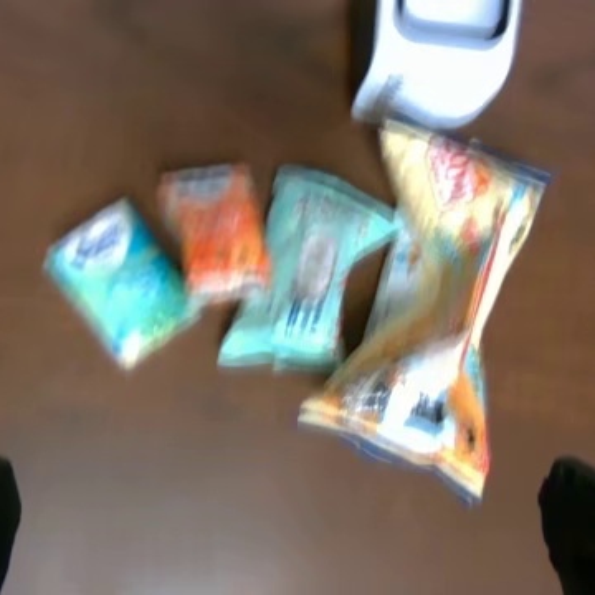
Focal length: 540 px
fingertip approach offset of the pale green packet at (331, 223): 23.3 cm
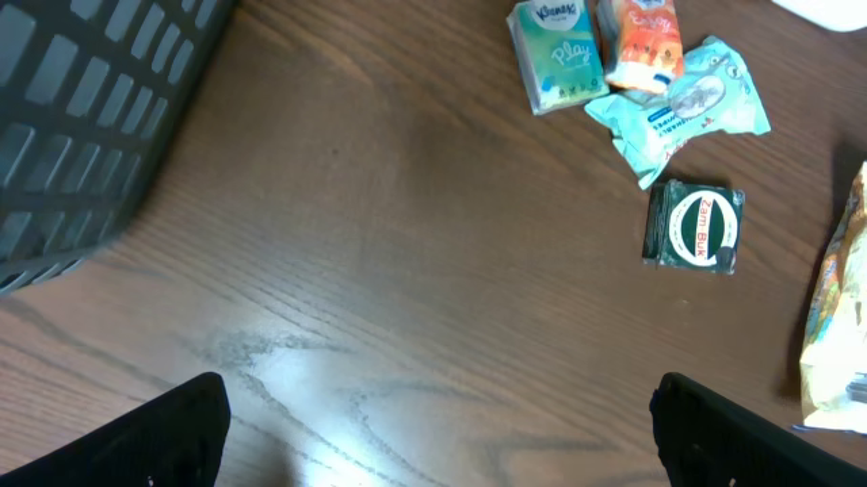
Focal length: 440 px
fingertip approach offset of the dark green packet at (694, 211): 22.9 cm
